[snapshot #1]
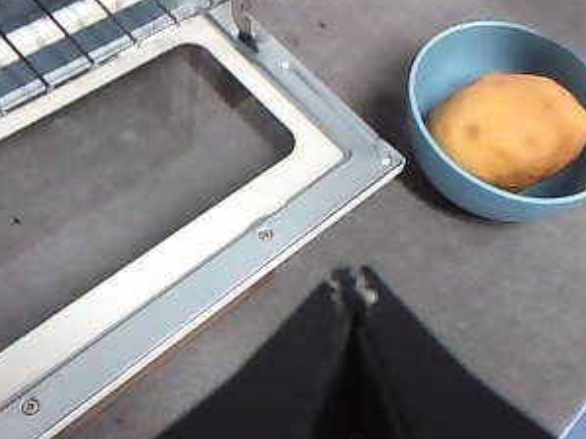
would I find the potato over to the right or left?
right

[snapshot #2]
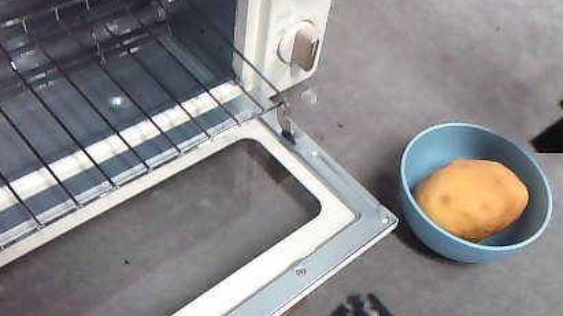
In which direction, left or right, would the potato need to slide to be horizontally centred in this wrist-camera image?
left

